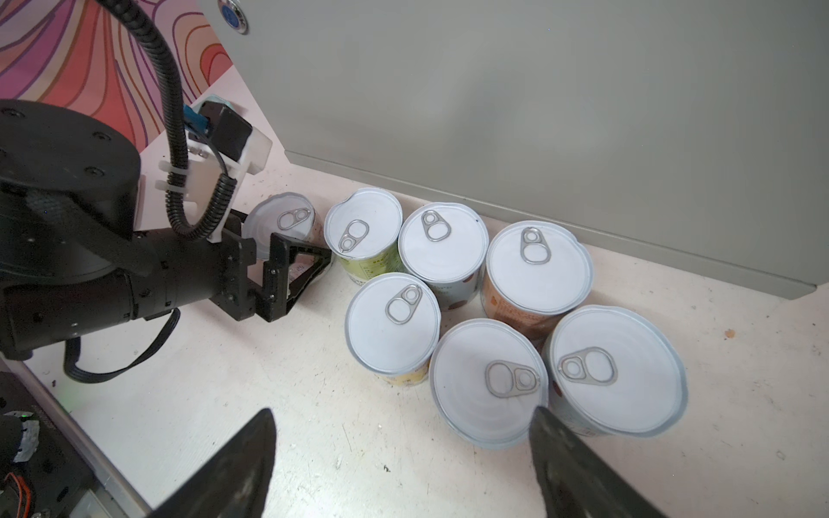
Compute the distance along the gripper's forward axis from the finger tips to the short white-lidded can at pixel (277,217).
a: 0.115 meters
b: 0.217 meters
b: 0.217 meters
